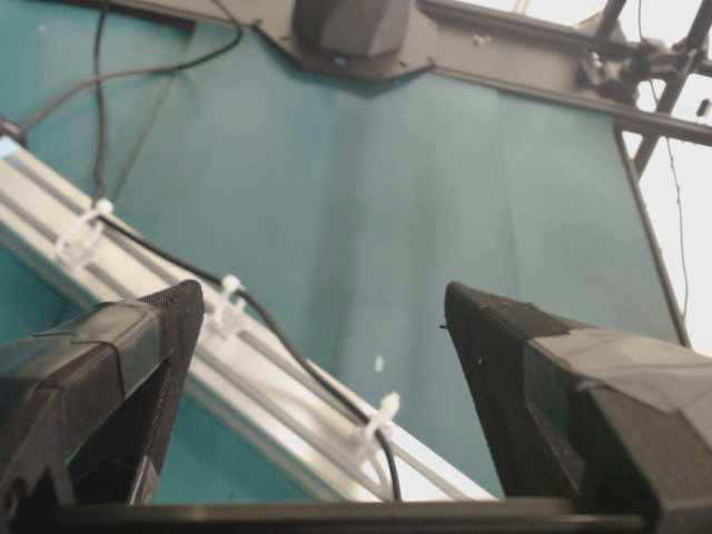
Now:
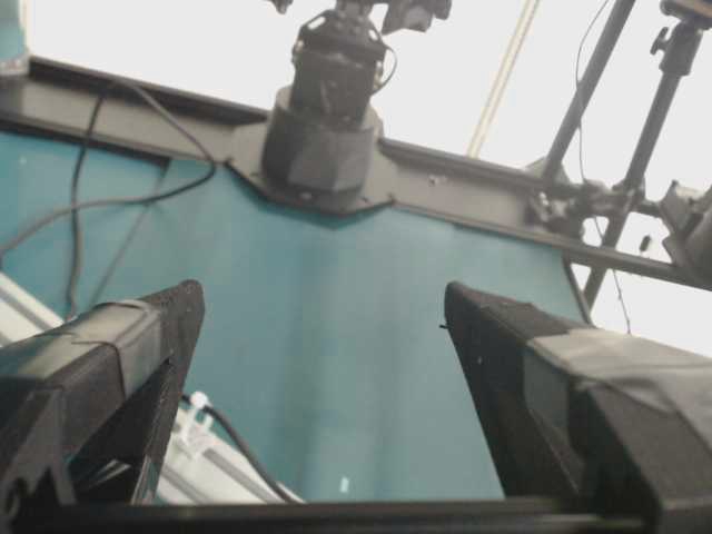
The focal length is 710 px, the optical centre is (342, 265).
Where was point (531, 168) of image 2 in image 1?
[584, 25]
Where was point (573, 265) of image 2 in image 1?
[624, 133]
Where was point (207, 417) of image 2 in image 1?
[240, 300]
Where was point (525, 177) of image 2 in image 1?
[577, 35]
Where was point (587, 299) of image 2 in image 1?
[637, 167]
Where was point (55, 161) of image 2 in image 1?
[74, 28]
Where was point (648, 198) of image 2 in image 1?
[709, 58]
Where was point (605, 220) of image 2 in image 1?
[662, 83]
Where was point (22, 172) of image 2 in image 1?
[42, 42]
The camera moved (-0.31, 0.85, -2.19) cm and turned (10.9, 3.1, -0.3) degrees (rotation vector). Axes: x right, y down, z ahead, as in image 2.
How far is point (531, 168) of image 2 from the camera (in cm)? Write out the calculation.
In image 1: (584, 25)
Lens distortion: small
Corrected for the turn = (584, 25) rotated by (-10.9, -3.1, 0.3) degrees = (533, 172)
Parallax in y = 172 - 168 = 4 px, too small to triangulate
Depth by eye ≈ 99.1 cm
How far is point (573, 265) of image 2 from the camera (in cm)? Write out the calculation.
In image 1: (624, 133)
Lens distortion: small
Corrected for the turn = (624, 133) rotated by (-10.9, -3.1, 0.3) degrees = (576, 272)
Parallax in y = 272 - 265 = 7 px, too small to triangulate
Depth by eye ≈ 83.4 cm
